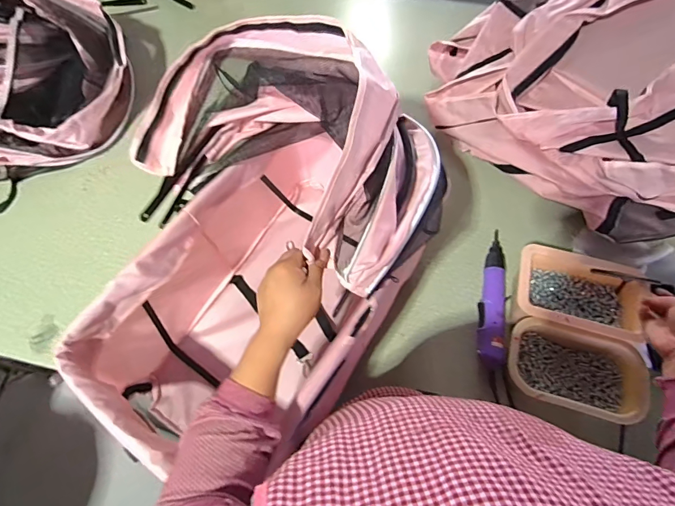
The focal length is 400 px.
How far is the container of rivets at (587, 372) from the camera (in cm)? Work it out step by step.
Edge pixels: (509, 347), (650, 392)
True span ≈ 24.4 cm
Span in pixels = √((650 − 509)² + (392 − 347)²) = 148 px
Distance from the camera = focal length × true span ÷ span in pixels = 400 × 24.4 ÷ 148 = 65.9 cm
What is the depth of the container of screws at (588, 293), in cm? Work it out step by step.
Edge pixels: (519, 270), (649, 291)
True span ≈ 23.0 cm
Span in pixels = √((649 − 519)² + (291 − 270)²) = 132 px
Distance from the camera = focal length × true span ÷ span in pixels = 400 × 23.0 ÷ 132 = 69.7 cm
